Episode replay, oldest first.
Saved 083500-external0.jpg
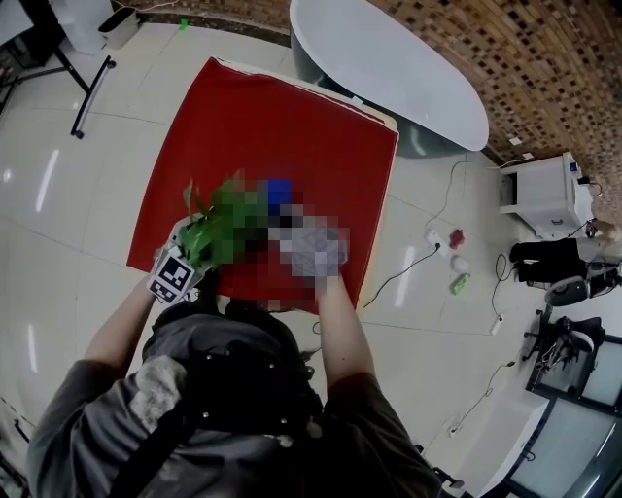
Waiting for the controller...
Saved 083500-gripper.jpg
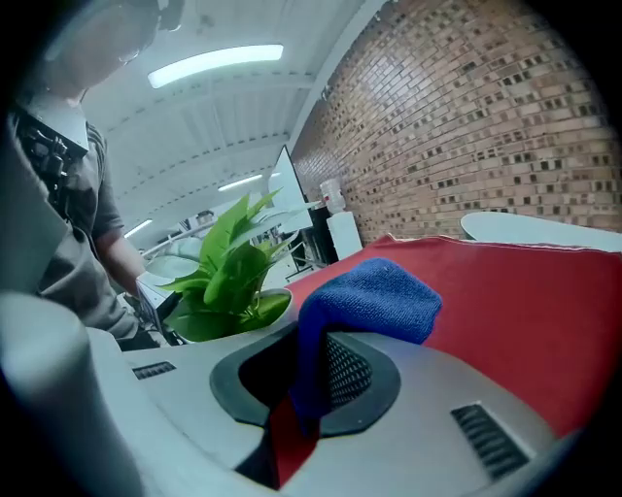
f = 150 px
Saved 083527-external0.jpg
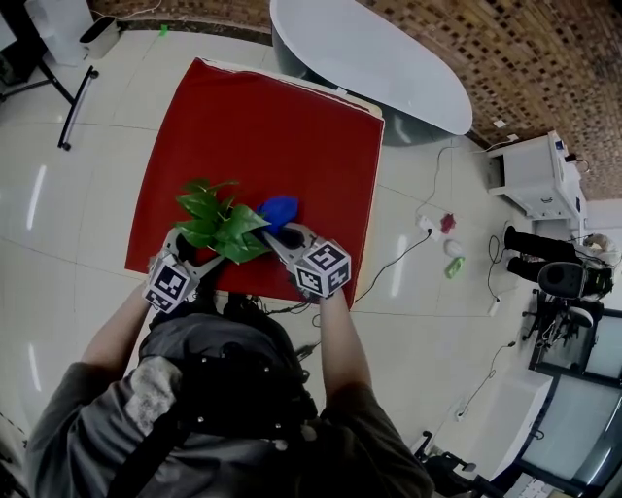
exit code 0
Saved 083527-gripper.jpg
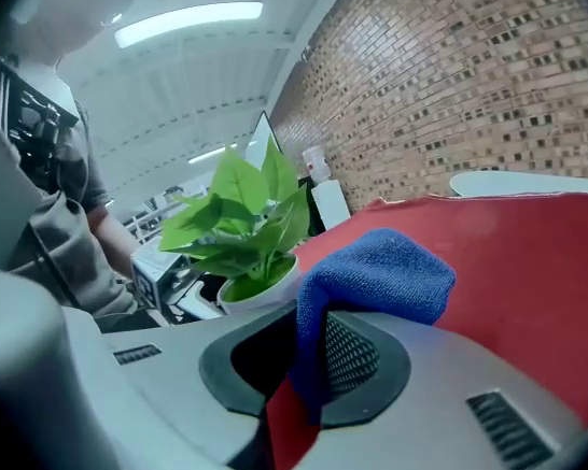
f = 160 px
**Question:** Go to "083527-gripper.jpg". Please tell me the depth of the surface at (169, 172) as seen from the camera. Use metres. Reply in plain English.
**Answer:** Maybe 4.53 meters.

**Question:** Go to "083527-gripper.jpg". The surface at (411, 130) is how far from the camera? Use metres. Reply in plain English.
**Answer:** Looks like 1.01 meters.

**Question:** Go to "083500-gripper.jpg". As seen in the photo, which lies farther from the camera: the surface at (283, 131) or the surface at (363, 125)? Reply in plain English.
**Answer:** The surface at (283, 131), it's more distant.

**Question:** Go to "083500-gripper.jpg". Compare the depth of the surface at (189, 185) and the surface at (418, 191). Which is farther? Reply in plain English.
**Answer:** The surface at (189, 185) lies farther out.

